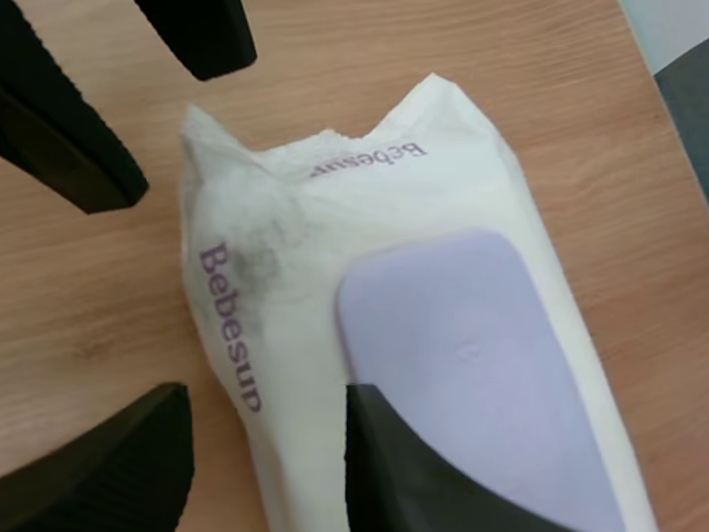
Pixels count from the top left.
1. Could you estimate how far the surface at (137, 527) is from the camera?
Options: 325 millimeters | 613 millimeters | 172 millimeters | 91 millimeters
91 millimeters
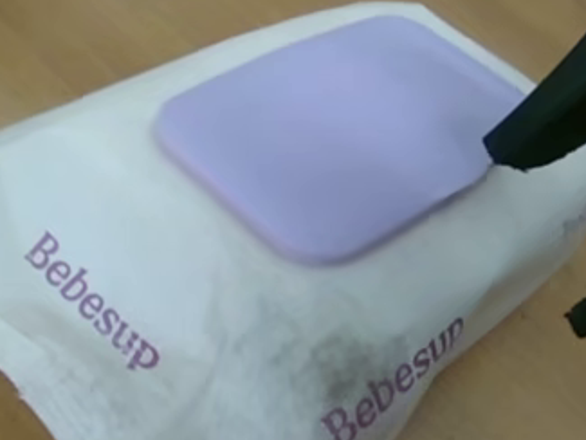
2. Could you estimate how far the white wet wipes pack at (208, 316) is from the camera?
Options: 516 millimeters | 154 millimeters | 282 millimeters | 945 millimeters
154 millimeters
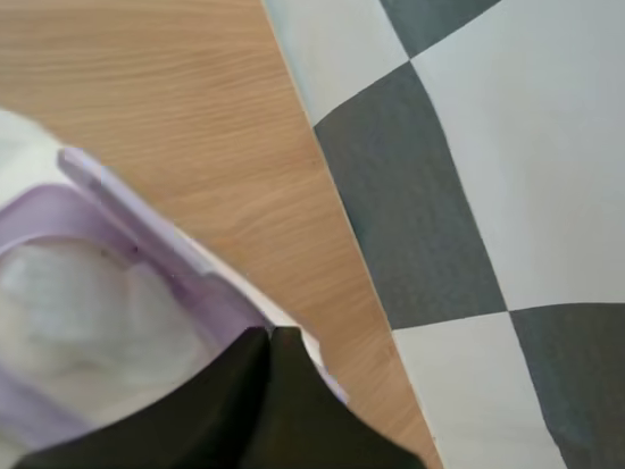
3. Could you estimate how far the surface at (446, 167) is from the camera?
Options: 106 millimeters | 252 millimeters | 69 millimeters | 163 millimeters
252 millimeters
